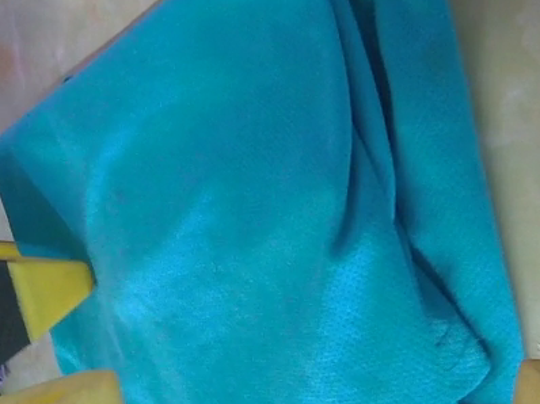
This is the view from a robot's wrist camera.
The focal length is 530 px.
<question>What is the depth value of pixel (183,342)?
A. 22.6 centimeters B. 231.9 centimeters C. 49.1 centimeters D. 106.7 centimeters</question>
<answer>A</answer>
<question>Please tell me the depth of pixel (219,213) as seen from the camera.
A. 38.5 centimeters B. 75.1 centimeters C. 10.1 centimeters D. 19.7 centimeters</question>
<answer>D</answer>
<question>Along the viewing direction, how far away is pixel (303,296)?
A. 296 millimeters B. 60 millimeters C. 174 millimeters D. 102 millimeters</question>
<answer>C</answer>
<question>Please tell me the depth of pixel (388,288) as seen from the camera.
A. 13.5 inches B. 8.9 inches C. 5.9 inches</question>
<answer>C</answer>
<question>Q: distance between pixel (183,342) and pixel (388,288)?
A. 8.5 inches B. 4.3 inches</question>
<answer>B</answer>
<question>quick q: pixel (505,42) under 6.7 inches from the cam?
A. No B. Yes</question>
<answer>B</answer>
